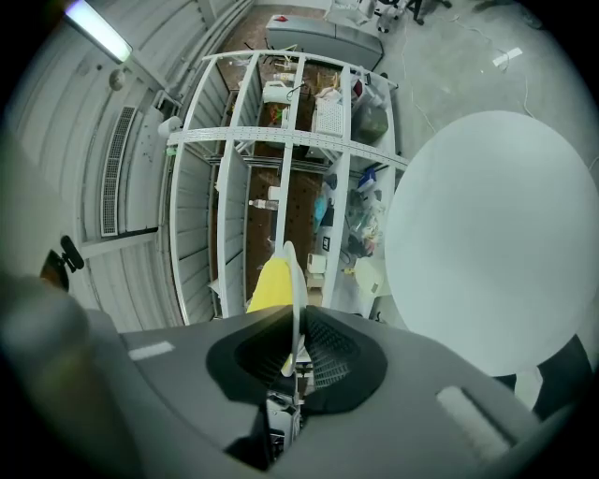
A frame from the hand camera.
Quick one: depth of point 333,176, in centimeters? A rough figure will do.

103 centimeters.

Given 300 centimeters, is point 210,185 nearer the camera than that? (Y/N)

Y

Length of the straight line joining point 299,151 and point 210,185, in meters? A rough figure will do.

They're about 1.06 meters apart.

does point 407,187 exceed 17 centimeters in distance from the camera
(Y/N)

Y

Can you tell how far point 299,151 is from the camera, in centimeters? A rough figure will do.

Maybe 141 centimeters.

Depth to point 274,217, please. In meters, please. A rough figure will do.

Depth: 0.95 meters.

